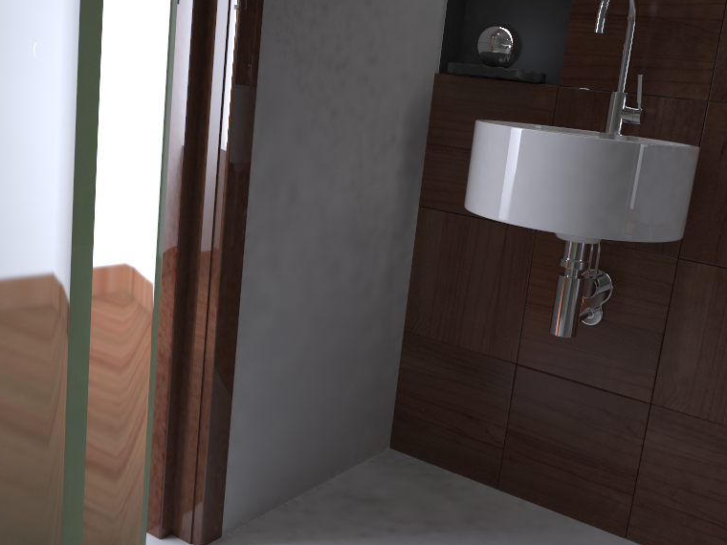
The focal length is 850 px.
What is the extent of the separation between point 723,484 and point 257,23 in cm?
129

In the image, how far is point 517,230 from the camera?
1912mm

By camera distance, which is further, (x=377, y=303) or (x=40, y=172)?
(x=377, y=303)

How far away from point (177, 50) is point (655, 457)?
4.15ft

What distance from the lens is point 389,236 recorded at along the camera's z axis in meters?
1.98

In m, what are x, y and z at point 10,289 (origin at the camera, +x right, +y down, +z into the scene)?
(-0.14, 0.01, 0.35)

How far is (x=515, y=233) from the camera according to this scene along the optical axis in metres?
1.92

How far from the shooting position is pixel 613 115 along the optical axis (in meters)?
1.69

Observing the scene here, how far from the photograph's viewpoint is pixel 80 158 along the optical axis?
1.19ft

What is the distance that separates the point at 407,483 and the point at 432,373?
0.89 ft

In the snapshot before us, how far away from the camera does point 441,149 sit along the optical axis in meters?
2.00

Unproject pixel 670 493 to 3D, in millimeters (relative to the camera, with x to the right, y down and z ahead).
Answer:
(651, 470, 1780)

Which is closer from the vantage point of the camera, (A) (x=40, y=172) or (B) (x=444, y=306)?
(A) (x=40, y=172)

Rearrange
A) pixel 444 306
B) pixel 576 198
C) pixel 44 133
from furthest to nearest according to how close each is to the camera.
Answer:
pixel 444 306 > pixel 576 198 > pixel 44 133

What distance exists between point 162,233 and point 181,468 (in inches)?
52.5

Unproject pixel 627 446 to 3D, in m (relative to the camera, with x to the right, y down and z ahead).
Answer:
(0.57, 0.38, 1.82)

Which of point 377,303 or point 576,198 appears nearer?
point 576,198

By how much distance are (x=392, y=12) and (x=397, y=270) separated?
60 cm

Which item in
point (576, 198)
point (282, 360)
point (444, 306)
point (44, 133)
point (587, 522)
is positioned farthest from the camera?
point (444, 306)

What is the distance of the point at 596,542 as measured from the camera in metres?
1.82

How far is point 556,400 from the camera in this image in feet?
6.26

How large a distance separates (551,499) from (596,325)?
1.41 ft

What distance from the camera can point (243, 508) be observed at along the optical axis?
1745mm
